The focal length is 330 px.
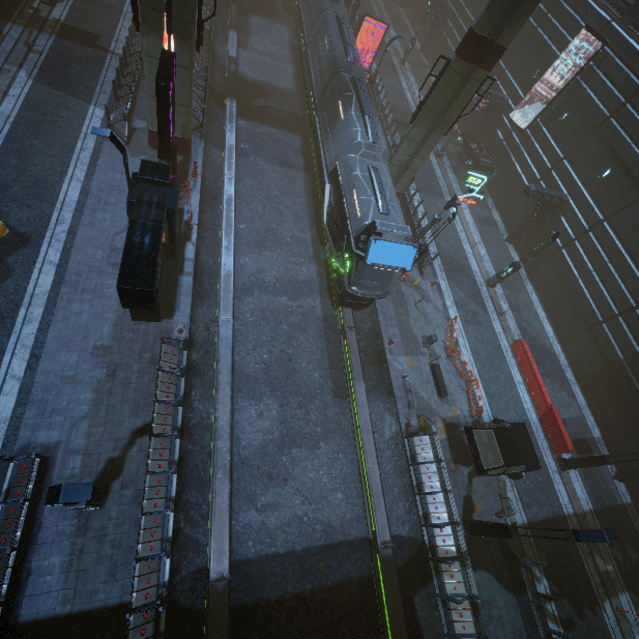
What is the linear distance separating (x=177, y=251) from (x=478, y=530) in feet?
61.2

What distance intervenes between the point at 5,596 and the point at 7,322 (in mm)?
8715

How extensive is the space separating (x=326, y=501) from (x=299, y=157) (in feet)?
74.3

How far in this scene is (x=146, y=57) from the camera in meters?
14.9

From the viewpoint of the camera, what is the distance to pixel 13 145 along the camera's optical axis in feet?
51.5

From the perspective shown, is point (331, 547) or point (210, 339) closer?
point (331, 547)

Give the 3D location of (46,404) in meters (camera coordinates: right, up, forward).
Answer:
(-9.62, -2.99, 11.52)

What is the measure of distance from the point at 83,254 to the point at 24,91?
1087 centimetres

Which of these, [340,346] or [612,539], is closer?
[612,539]

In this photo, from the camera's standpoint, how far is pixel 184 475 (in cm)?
1245

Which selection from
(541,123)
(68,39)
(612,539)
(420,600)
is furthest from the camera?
(541,123)

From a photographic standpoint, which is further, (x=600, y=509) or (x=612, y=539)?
(x=600, y=509)

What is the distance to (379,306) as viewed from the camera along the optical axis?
19.3 m

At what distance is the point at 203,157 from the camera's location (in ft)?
65.7

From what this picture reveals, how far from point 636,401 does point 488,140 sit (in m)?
24.7

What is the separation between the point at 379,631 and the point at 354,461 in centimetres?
616

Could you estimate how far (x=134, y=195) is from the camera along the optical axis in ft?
41.9

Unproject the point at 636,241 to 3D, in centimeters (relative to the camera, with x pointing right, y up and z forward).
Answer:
(1913, 469, 2026)

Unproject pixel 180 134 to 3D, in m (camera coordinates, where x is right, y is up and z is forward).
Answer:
(-7.59, 10.12, 18.06)

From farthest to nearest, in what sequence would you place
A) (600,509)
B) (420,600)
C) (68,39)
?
1. (68,39)
2. (600,509)
3. (420,600)

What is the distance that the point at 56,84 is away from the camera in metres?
18.3

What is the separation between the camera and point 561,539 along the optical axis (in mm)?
11404

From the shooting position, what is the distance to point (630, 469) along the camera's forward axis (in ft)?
63.4
